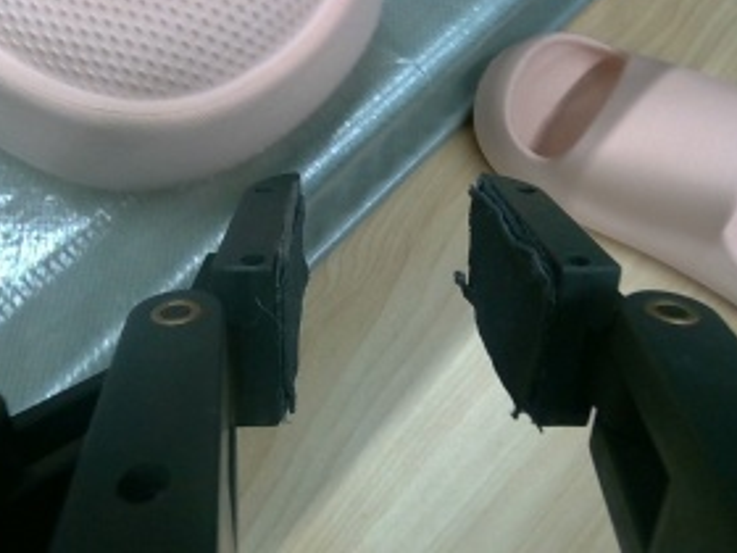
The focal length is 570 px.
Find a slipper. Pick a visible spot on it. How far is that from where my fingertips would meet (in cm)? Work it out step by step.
Where the fingertips would meet: pixel (402, 269), depth ~ 11.2 cm
Slipper: pixel (638, 138), depth ~ 27.6 cm
Forward = object depth - fingertip depth = 27.6 - 11.2 = 16.4 cm
Right of the fingertips ~ 13.1 cm
Down from the fingertips ~ -5.4 cm
Straight-line distance = sqrt(forward**2 + right**2 + down**2) = sqrt(16.4**2 + 13.1**2 + (-5.4)**2) = 21.7 cm
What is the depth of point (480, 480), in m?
0.292
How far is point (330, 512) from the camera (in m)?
0.278
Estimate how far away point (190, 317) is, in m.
0.076
